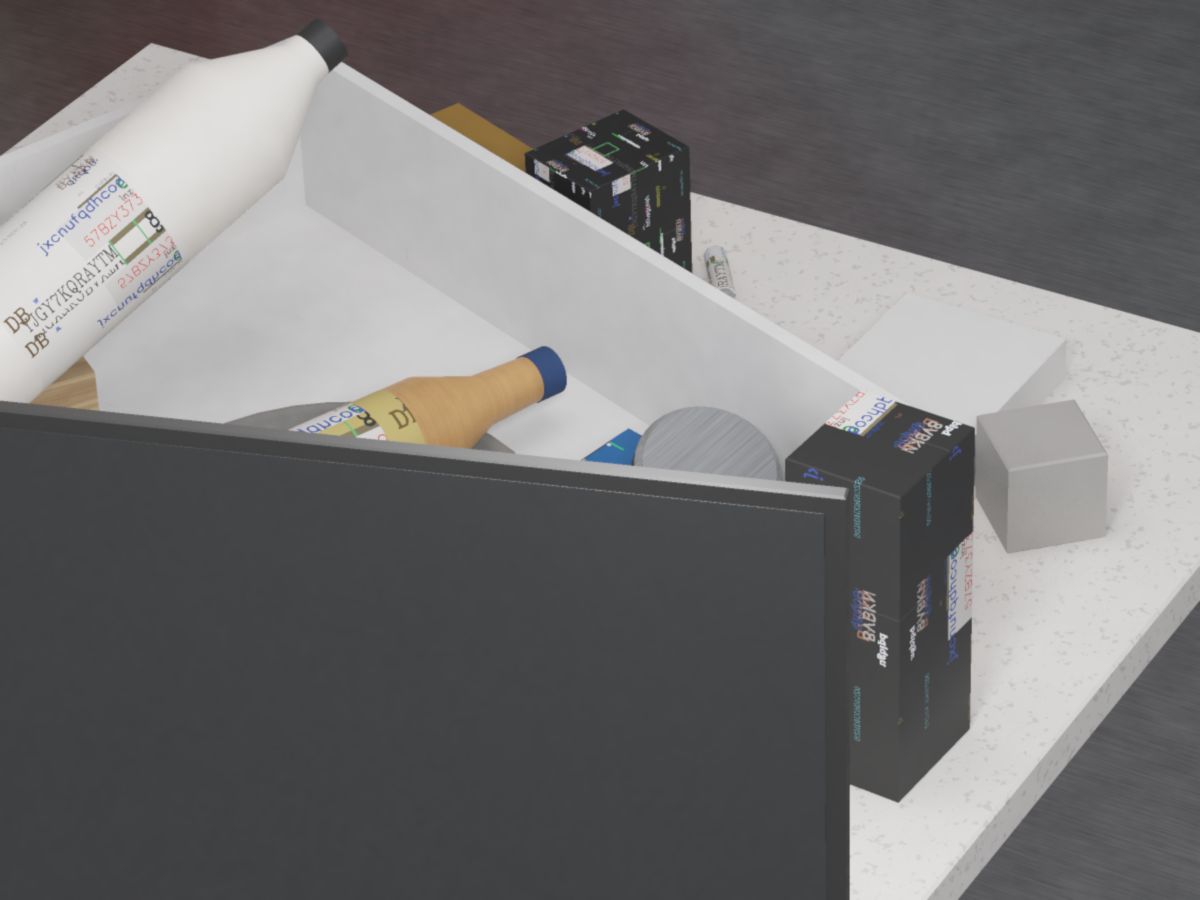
Seen from the camera, the spot at pixel (418, 438) lies at a depth of 266 cm.
The battery @ (719, 270) and the block @ (1041, 476) are 34 cm apart.
Comparing how far the battery @ (719, 270) and the box @ (902, 581) are from the camera, the farther is the battery.
